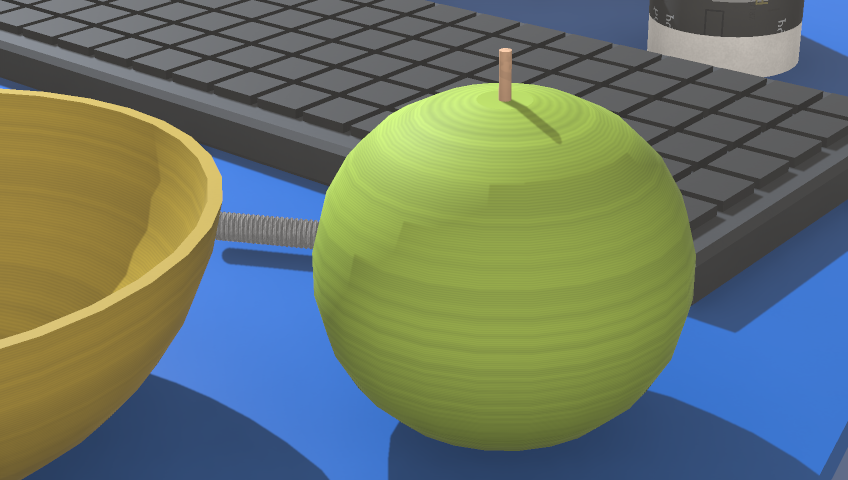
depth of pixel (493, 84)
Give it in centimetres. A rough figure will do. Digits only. 33
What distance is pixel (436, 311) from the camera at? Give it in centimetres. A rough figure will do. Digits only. 29
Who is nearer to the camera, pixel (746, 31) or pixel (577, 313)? pixel (577, 313)
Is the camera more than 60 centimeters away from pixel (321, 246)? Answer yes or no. No
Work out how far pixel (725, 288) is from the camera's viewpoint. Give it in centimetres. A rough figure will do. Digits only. 40
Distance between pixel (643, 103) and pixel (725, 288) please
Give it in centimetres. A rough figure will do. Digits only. 9
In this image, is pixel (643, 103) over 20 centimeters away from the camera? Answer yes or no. Yes
